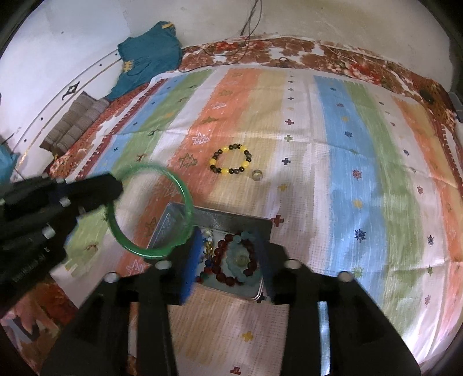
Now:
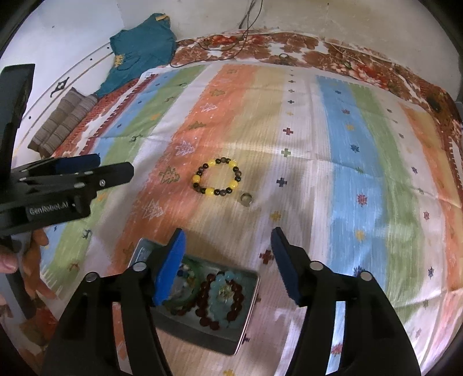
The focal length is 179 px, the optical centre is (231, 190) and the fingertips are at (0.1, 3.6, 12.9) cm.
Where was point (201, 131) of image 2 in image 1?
[214, 124]
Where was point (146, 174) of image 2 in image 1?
[166, 160]
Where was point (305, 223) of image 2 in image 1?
[308, 193]
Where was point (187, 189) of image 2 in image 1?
[205, 170]
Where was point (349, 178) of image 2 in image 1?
[345, 158]
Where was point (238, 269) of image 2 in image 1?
[253, 230]
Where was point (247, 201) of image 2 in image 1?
[257, 177]
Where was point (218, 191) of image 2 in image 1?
[233, 169]
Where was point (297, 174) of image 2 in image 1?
[299, 154]
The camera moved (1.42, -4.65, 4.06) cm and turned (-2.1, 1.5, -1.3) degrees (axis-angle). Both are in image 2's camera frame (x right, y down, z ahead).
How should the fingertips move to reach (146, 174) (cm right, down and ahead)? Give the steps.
Same point in image 1: (166, 160)
Lens distortion: small
Corrected for the turn = (166, 160) rotated by (2.1, -1.5, 1.3) degrees = (161, 151)
Parallax in y = 151 − 174 = -23 px
Pixels from centre = 151 − 190 = -39 px
Depth = (focal length × move down − pixels from centre × move ahead) / parallax = (179 × (-4.65) − (-39) × 4.06) / (-23) = (-832.35 − (-158.34)) / (-23) = -674.01 / (-23) = 29.3 cm
Right of the camera ≈ -15.2 cm
Down from the camera ≈ -2.9 cm
Offset = (right, down, depth) − fingertips = (-15.2, -2.9, 29.3) − (0.1, 3.6, 12.9) = (-15.3, -6.5, 16.4) cm
Would the fingertips close on that exact spot? no
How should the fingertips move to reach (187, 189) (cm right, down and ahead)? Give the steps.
Same point in image 1: (205, 170)
Lens distortion: small
Corrected for the turn = (205, 170) rotated by (2.1, -1.5, 1.3) degrees = (201, 163)
Parallax in y = 163 − 189 = -26 px
Pixels from centre = 163 − 190 = -27 px
Depth = (focal length × move down − pixels from centre × move ahead) / parallax = (179 × (-4.65) − (-27) × 4.06) / (-26) = (-832.35 − (-109.62)) / (-26) = -722.73 / (-26) = 27.8 cm
Right of the camera ≈ -7.0 cm
Down from the camera ≈ -0.1 cm
Offset = (right, down, depth) − fingertips = (-7.0, -0.1, 27.8) − (0.1, 3.6, 12.9) = (-7.1, -3.7, 14.9) cm
Would the fingertips close on that exact spot? no
